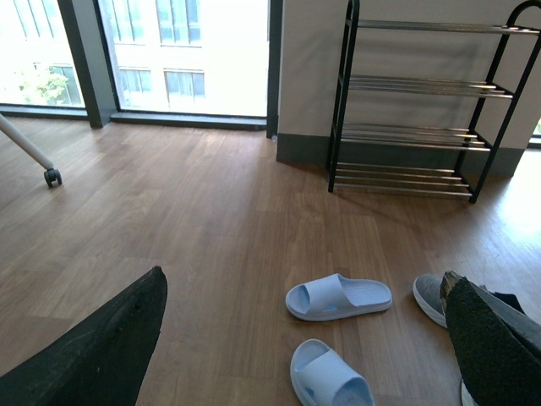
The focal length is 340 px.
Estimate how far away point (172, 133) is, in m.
1.64
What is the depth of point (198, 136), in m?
1.61
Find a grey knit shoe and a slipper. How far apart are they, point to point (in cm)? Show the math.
Grey knit shoe: pixel (427, 283), depth ≈ 75.7 cm
Slipper: pixel (335, 296), depth ≈ 69.4 cm
Gap in the image plane ≈ 22.2 cm
Depth gap = 75.7 − 69.4 = 6.3 cm
Distance = √(gap in the image plane² + depth gap²) = √(22.2² + 6.3²) = 23.1 cm
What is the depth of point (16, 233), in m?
0.94
